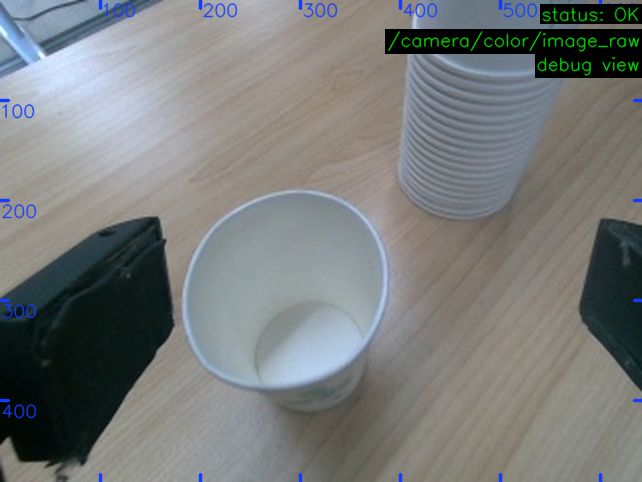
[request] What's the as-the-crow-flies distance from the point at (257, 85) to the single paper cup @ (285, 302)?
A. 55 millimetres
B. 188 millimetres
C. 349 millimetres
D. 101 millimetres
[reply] B
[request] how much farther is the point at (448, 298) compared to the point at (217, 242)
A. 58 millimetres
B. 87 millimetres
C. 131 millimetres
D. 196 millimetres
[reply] A
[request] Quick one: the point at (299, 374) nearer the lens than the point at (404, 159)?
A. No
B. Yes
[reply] B
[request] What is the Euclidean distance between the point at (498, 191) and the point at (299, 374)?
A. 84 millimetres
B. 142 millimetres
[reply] B
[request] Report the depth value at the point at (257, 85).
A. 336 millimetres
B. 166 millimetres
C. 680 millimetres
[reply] A
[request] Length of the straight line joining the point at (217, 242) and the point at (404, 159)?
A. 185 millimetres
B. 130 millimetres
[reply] B
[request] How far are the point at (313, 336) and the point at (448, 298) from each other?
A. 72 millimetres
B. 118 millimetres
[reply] A
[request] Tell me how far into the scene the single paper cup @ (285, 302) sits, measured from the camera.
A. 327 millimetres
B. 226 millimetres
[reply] B
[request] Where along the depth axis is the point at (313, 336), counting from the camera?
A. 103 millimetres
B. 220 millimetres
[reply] B
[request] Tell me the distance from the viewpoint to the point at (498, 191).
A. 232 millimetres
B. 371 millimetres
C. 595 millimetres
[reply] A
